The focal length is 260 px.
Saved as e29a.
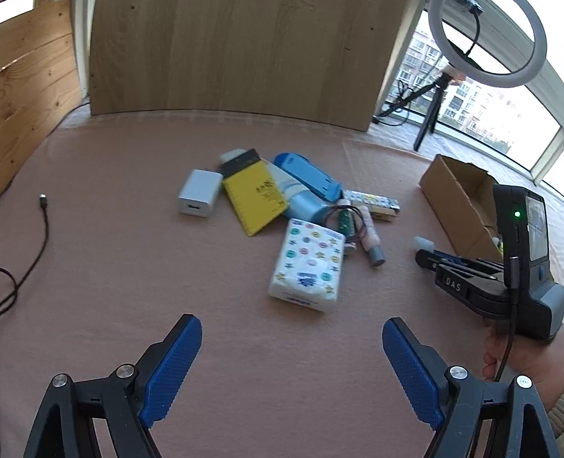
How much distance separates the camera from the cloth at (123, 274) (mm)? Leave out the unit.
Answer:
198
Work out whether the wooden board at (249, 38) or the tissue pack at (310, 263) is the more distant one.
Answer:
wooden board
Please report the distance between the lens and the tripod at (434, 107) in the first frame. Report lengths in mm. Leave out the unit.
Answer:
446
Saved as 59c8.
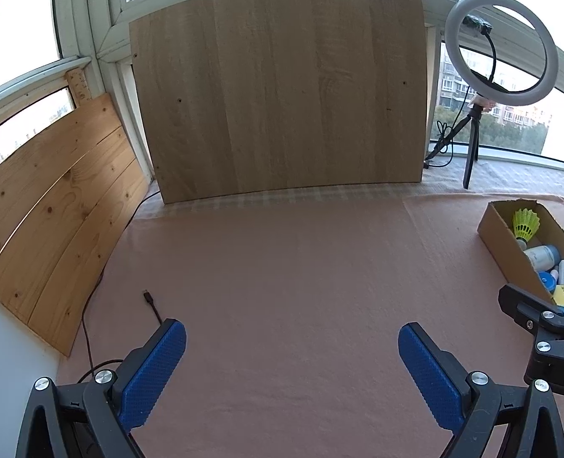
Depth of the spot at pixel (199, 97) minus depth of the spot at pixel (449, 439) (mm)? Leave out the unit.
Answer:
256
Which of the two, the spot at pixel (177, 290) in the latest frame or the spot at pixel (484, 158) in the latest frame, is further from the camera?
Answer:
spot at pixel (484, 158) in the latest frame
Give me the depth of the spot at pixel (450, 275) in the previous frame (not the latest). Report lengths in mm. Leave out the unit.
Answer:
183
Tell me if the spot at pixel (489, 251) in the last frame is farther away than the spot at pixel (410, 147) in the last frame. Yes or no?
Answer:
No
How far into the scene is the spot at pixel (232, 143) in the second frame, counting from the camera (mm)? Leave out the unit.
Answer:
461
